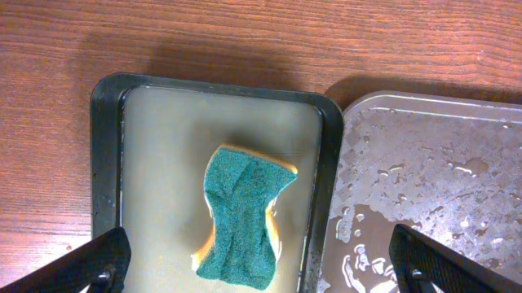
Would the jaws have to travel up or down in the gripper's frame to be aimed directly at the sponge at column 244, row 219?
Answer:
In the gripper's frame, pointing straight at the sponge at column 244, row 219 requires the gripper to move down.
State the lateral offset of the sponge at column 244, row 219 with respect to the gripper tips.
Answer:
The left-right offset of the sponge at column 244, row 219 with respect to the end effector is 0.5 inches to the left.
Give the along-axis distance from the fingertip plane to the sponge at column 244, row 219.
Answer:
Only counting the approach direction, the sponge at column 244, row 219 is forward of the fingertip plane by 3.9 inches.
